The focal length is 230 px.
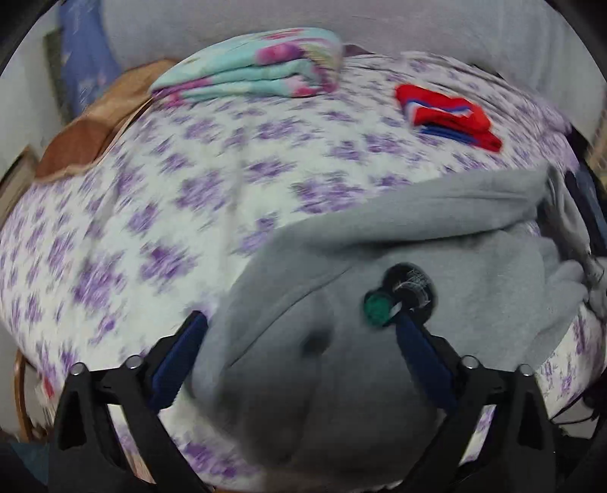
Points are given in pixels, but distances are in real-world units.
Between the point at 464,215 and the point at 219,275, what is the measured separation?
0.642 feet

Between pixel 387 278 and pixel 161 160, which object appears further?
pixel 161 160

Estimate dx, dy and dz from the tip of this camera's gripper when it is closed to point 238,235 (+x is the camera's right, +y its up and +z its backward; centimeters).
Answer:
(-5.6, 4.7, -7.2)

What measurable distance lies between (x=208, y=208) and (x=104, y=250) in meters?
0.136

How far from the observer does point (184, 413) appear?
0.118 metres

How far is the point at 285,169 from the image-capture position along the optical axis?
0.256 metres

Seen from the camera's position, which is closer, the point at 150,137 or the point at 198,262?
the point at 198,262

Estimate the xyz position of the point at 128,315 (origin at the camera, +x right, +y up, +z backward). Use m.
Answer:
(-0.149, -0.056, -0.155)

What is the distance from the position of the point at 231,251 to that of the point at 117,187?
9.45 inches

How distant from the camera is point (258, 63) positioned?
35.6 cm

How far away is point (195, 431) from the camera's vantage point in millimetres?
112

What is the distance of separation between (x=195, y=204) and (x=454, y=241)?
0.246 metres

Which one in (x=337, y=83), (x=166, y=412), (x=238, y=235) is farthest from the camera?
(x=337, y=83)

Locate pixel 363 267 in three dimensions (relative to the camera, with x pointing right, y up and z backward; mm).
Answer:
(35, -10, -130)

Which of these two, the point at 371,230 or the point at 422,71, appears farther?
the point at 422,71

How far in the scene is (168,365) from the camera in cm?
6.7

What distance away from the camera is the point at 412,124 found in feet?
1.126

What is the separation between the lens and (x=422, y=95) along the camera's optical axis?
369 millimetres

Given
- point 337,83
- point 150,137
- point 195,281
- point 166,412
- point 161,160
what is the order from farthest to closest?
point 337,83, point 150,137, point 161,160, point 195,281, point 166,412

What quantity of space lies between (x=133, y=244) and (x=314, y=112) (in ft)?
1.075

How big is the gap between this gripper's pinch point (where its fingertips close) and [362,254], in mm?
48

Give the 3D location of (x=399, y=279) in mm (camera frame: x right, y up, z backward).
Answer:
(54, -16, -121)

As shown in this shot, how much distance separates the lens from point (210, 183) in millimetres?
247

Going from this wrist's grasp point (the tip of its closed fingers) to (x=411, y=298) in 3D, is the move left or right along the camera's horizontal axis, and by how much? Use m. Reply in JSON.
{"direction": "right", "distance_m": 0.060}

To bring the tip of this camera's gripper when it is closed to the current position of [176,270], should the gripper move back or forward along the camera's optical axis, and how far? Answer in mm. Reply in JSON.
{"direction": "forward", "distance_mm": 51}

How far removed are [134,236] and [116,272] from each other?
0.046 m

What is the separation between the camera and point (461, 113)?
339 mm
